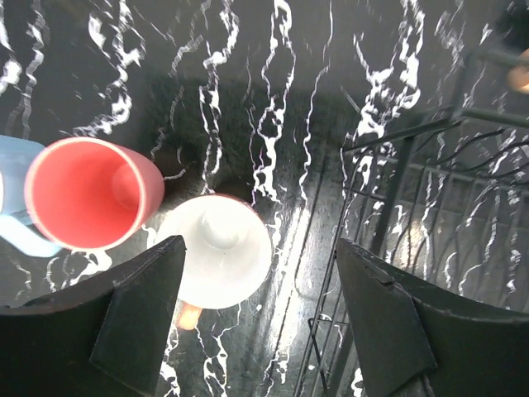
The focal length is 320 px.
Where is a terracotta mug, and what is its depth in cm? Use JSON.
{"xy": [228, 244], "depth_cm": 32.2}
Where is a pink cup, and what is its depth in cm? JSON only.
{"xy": [92, 189], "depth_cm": 27.5}
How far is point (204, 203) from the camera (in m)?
0.222
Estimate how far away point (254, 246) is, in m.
0.229
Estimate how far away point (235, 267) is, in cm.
23.0
